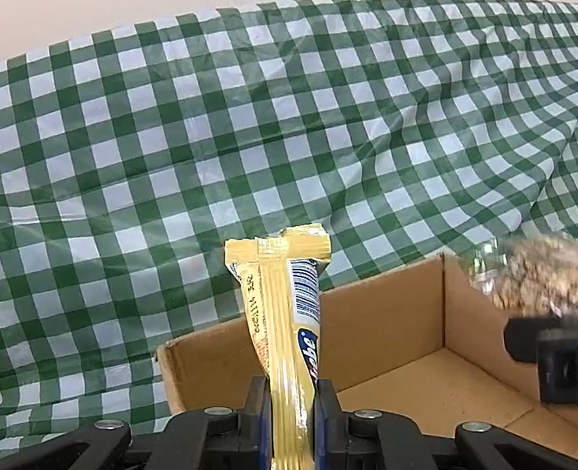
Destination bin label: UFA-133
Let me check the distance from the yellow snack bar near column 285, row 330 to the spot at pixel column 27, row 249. 47.3cm
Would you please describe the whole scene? A black gripper is holding a shiny yellow packet upright in front of an open brown cardboard box. The box sits on a wrinkled green and white checked cloth. At the right edge, a blurry clear package with brownish contents is partly visible near another black part.
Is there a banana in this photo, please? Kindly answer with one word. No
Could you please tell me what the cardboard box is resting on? A green and white checked cloth
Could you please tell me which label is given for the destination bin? The destination bin label is UFA-133.
